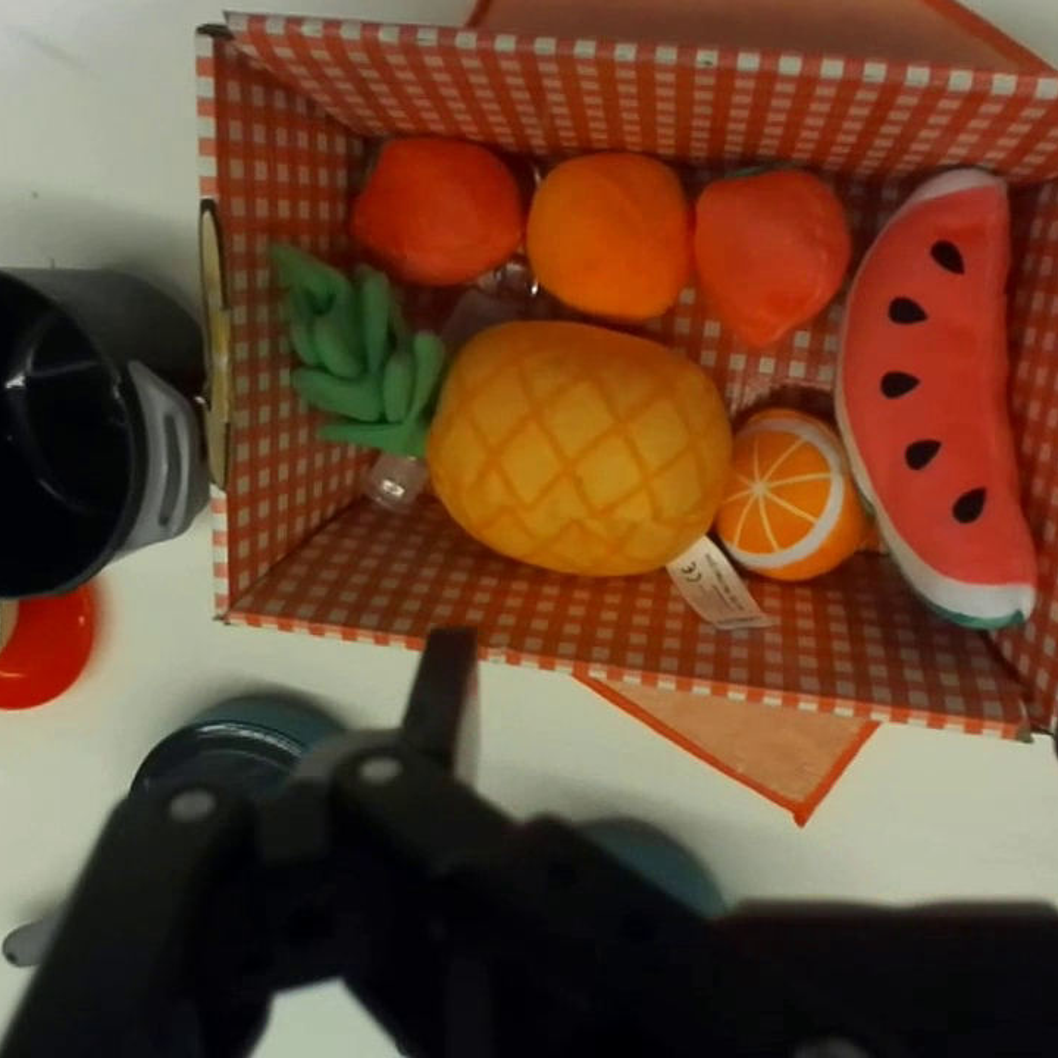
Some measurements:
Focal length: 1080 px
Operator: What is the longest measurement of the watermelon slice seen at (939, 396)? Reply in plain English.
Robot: I make the watermelon slice seen at (939, 396) about 13.1 cm.
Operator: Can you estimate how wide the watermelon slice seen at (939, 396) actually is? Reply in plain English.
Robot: About 5.0 cm.
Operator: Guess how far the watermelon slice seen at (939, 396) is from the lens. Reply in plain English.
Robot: Depth: 32.0 cm.
